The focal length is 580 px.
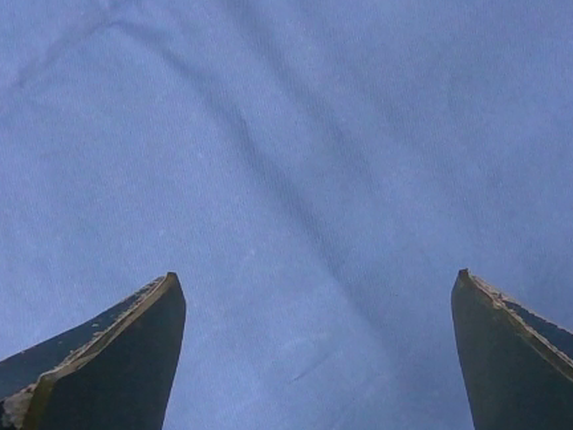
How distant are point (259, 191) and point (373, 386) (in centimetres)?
9.3

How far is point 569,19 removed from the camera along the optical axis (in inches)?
9.03

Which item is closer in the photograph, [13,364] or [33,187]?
[13,364]

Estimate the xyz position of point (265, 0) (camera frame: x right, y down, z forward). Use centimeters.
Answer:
(-0.8, -9.1, 24.5)

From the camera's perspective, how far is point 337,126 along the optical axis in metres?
0.239

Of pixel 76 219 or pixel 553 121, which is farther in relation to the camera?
pixel 76 219

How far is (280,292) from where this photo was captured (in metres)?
0.238

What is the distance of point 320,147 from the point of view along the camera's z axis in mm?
239

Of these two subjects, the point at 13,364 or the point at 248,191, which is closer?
the point at 13,364

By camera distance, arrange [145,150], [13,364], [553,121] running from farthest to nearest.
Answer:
[145,150]
[553,121]
[13,364]

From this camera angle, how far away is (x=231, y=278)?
0.790 feet

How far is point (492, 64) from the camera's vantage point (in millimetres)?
232

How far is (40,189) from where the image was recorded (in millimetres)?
253

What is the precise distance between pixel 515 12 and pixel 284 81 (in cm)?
10.0

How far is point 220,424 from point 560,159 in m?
0.177

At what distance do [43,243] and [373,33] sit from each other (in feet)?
0.545

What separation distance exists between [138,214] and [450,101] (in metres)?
0.139

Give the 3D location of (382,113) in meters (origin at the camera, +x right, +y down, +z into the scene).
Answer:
(0.040, -0.042, 0.237)

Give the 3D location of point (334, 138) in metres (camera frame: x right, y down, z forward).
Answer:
(0.020, -0.032, 0.238)

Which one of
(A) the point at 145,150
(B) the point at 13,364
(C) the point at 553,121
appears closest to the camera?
(B) the point at 13,364

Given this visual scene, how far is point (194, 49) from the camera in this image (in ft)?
0.812

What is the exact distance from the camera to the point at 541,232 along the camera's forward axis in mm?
226

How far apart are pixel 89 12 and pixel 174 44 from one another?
0.041 metres
